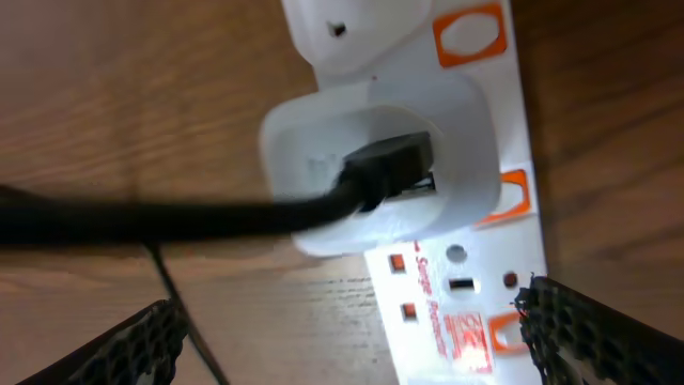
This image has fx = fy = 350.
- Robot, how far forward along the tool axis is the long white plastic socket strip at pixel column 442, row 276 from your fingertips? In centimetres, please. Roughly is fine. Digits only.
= 3
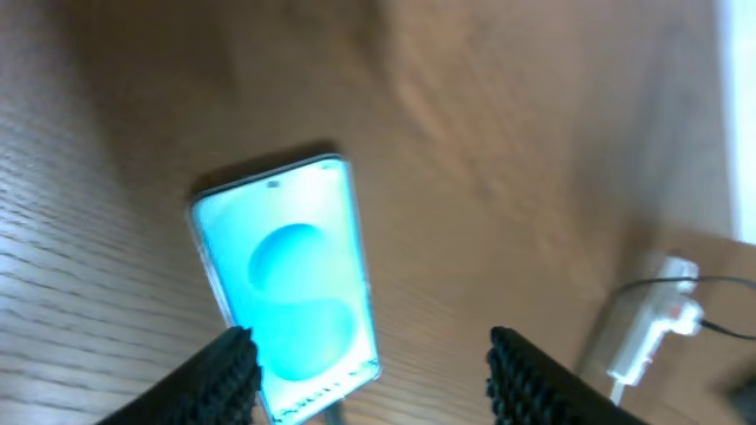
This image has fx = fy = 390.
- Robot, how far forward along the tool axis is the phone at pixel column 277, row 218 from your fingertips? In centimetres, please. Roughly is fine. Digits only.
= 8
